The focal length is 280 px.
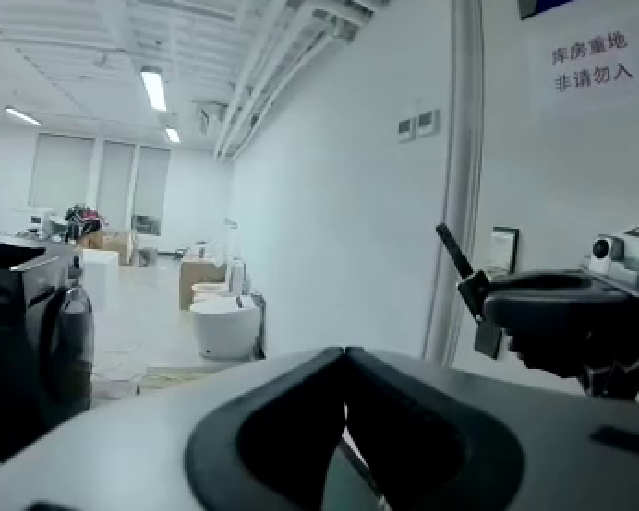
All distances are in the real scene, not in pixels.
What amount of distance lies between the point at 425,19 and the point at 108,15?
87.37 inches

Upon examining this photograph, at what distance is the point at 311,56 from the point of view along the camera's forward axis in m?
1.615

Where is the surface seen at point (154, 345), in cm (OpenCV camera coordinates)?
(-158.1, 90.0, 248.3)

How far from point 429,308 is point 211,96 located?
3.710 m

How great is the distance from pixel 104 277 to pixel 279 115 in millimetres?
2772

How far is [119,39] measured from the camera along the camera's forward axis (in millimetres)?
1649

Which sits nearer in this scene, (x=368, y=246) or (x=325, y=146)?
(x=368, y=246)

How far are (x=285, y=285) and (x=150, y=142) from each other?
13.529ft

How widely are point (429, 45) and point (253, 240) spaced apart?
278.6 cm

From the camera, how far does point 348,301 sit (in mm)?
1307

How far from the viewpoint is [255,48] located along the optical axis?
158.2cm

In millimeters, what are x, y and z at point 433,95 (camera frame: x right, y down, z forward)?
(393, -552, 818)

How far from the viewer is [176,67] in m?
2.263

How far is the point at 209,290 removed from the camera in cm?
308.9

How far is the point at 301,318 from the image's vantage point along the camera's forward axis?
1.819 meters

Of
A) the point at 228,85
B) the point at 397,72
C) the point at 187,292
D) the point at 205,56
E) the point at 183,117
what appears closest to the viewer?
the point at 397,72

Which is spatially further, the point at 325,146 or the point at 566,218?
the point at 325,146

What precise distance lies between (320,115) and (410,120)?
949 millimetres

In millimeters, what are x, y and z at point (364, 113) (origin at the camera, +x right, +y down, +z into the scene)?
(216, -687, 1224)

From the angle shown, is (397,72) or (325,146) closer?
(397,72)

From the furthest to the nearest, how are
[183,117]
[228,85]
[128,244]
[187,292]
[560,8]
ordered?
[128,244] → [183,117] → [187,292] → [228,85] → [560,8]

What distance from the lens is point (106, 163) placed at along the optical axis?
13.544 feet

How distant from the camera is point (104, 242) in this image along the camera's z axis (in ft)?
13.810
